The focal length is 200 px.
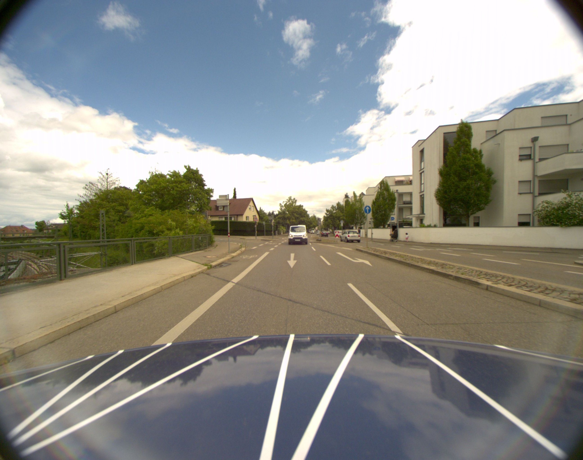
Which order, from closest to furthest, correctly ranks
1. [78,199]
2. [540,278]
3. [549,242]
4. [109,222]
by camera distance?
[540,278] → [549,242] → [109,222] → [78,199]

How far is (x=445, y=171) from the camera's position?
19530mm

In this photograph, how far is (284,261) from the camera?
10871 mm

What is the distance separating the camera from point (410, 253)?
44.3 ft

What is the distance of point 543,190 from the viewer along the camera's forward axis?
1739 cm

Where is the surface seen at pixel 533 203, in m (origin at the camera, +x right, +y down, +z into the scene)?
(20.48, -2.45, 17.39)

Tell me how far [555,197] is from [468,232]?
5.87 meters

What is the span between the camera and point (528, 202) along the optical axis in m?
17.6

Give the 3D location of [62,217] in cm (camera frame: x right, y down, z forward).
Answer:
(-7712, -512, 6850)

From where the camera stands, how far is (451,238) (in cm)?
1923

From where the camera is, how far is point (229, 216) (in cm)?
4934

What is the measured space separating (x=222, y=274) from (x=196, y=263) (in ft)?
8.15

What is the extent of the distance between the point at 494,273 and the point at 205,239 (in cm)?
1600

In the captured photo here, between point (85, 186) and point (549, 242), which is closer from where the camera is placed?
point (549, 242)

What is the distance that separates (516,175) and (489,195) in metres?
2.71

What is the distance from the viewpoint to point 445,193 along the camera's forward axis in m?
19.9

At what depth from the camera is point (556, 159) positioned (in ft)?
51.6

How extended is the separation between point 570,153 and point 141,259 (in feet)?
121

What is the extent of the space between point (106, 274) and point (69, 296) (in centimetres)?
255

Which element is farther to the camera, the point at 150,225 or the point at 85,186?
the point at 85,186

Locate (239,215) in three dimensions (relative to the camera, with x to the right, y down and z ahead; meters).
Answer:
(-12.55, -3.93, 48.69)

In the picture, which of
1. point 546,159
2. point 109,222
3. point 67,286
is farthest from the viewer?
point 109,222

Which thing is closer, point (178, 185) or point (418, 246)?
point (418, 246)
